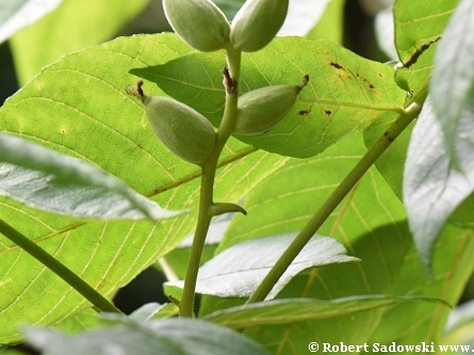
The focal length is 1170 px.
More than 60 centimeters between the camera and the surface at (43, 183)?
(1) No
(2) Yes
1

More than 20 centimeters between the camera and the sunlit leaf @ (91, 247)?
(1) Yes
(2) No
1

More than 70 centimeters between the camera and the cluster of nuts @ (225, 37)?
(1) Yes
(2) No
2

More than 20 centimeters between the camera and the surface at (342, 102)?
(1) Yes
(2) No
1

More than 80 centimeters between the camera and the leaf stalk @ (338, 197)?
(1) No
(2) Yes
1

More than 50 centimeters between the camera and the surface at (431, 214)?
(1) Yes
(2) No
2

